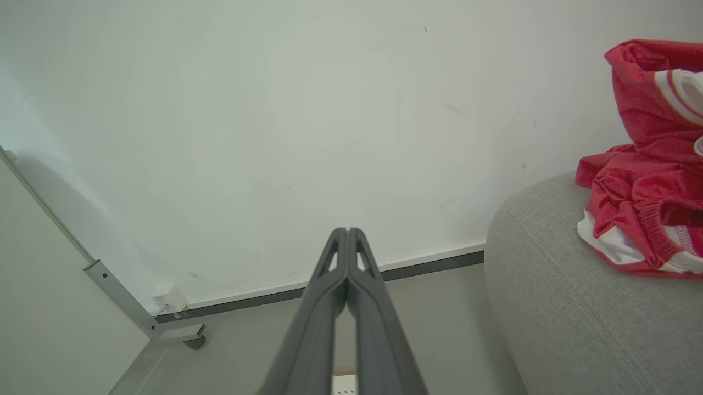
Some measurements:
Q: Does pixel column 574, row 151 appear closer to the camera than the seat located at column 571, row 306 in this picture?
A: No
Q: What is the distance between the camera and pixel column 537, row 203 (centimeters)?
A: ~36.3cm
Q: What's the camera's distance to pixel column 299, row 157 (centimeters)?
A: ~66.7cm
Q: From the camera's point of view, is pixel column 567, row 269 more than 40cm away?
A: No
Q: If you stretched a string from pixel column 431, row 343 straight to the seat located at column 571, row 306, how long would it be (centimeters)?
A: ~41.6cm
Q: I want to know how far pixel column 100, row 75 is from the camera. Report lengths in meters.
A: ~0.615m
